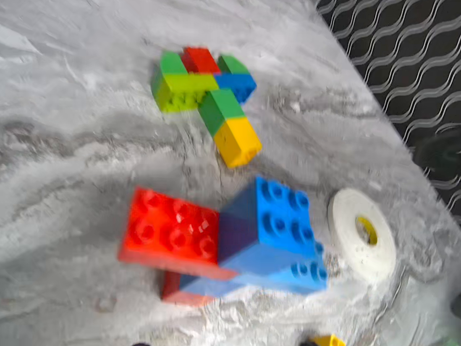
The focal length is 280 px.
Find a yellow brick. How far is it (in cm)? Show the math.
Position in the image: (238, 143)
Opposite edges: (219, 151), (254, 131)
Apparent span = √((254 - 219)² + (151 - 131)²) = 40 px
Real span ≈ 4.4 cm
Depth = focal length · real span / apparent span = 280 · 4.4 / 40 = 30.8 cm
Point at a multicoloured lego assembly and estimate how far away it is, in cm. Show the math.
Position in the image: (198, 83)
Opposite edges: (162, 54), (255, 132)
Apparent span = √((255 - 162)² + (132 - 54)²) = 121 px
Real span ≈ 12.3 cm
Depth = focal length · real span / apparent span = 280 · 12.3 / 121 = 28.5 cm
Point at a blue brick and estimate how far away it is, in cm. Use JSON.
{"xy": [265, 230], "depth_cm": 12.5}
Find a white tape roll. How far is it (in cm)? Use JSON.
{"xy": [358, 223], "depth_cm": 39.4}
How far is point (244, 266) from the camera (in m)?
0.15
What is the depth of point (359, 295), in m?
0.34
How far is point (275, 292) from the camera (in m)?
0.28
